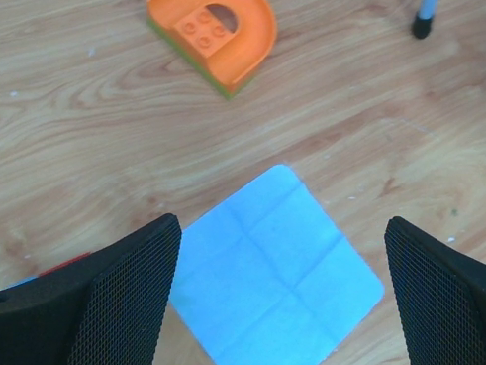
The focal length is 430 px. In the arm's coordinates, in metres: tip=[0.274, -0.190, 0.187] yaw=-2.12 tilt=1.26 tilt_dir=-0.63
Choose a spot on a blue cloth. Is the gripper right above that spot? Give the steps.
Blue cloth: pixel (274, 296)
Spot straight below the gripper: (219, 280)
Error right in the picture ~ 0.042 m
Error up in the picture ~ -0.009 m
Picture right, in the arm's axes = (cos(yaw), sin(yaw)) = (cos(-2.12), sin(-2.12)) = (-0.522, -0.853)
Picture up, in the arm's axes = (-sin(yaw), cos(yaw)) = (0.853, -0.522)
Move = error right * picture right + error up * picture up = 0.042 * (-0.522, -0.853) + (-0.009) * (0.853, -0.522) = (-0.030, -0.031) m
Goal = tip + move = (0.274, -0.190) + (-0.030, -0.031) = (0.244, -0.221) m
Length of the move = sqrt((-0.030)**2 + (-0.031)**2) = 0.043 m
Lined up (within 0.02 m)? 0.043 >= 0.02, so no
